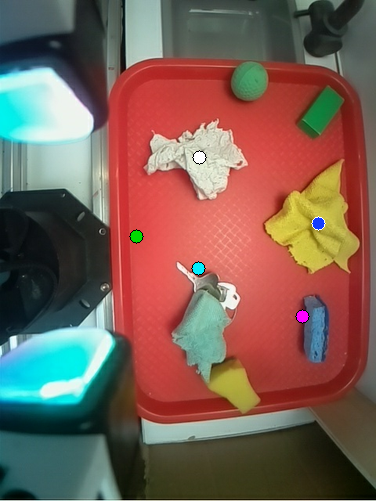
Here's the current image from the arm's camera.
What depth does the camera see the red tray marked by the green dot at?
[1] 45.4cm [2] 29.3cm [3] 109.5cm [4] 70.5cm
[2] 29.3cm

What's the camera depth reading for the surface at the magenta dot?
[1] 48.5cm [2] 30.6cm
[2] 30.6cm

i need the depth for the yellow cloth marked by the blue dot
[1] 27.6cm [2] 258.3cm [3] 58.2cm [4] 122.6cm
[1] 27.6cm

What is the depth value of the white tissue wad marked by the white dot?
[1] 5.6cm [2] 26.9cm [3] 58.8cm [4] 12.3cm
[2] 26.9cm

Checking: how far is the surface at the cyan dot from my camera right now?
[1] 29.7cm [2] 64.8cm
[1] 29.7cm

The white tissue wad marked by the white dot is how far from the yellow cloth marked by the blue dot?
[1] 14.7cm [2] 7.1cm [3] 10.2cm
[1] 14.7cm

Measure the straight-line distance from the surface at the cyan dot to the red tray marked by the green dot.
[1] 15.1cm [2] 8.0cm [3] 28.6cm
[2] 8.0cm

